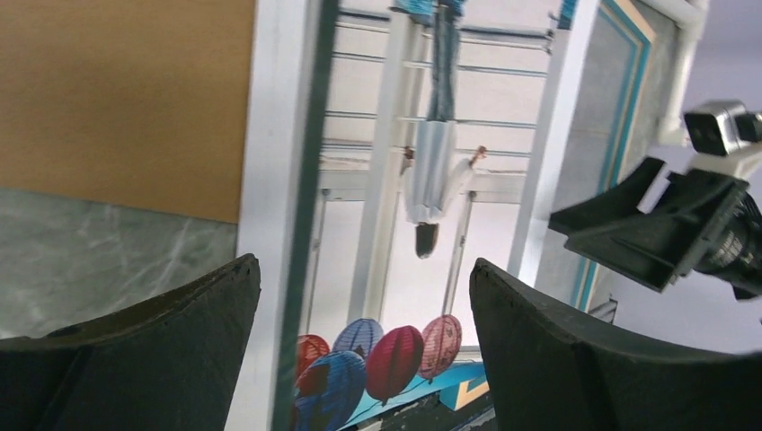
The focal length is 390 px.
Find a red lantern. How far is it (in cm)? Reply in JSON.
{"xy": [393, 364], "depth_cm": 31.5}
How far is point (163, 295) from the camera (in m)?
0.100
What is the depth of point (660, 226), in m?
0.305
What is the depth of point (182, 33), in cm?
16.2
